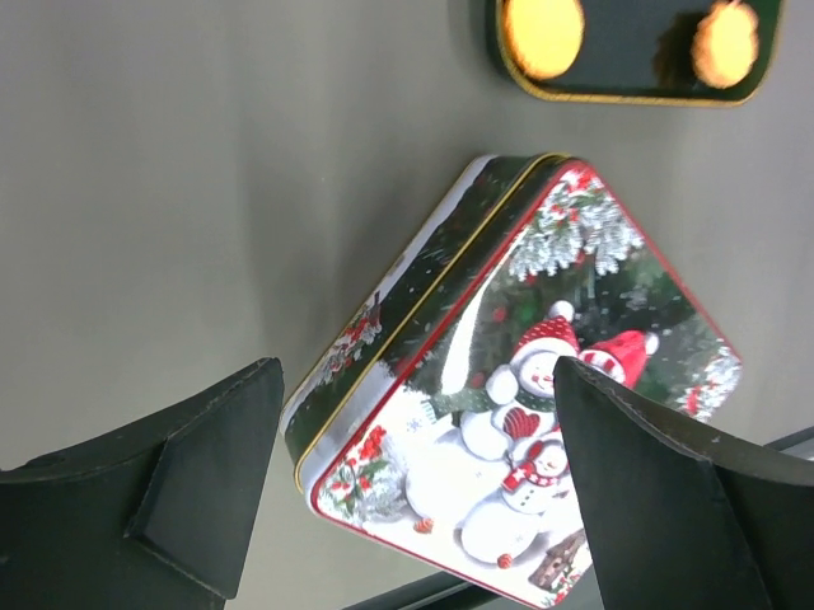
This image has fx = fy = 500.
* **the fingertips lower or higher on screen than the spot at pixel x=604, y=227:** lower
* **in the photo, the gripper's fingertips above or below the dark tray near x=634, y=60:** below
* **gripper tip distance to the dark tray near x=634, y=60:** 9 inches
